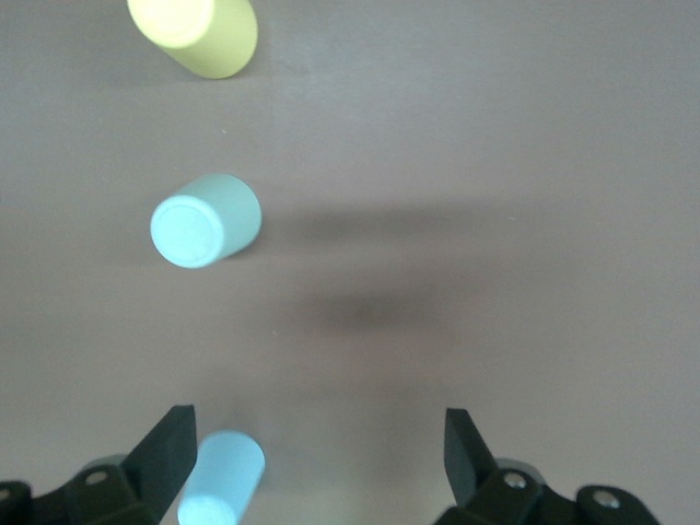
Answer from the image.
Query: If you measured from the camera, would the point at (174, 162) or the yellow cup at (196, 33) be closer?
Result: yellow cup at (196, 33)
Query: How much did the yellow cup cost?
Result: Can't tell from the photo.
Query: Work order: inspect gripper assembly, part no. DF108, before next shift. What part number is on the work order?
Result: The part number on the work order is DF108.
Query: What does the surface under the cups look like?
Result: It is a plain, mostly smooth grey surface with soft, blurry shadows and a few tiny pale specks.
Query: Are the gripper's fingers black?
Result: Yes, they're black.
